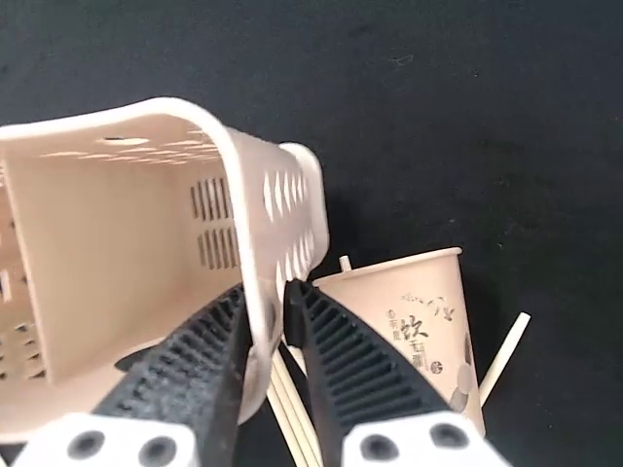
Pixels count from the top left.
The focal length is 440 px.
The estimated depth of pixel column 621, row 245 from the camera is 0.220 metres.
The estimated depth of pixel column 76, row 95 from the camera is 0.316 metres.
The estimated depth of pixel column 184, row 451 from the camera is 0.075 metres.
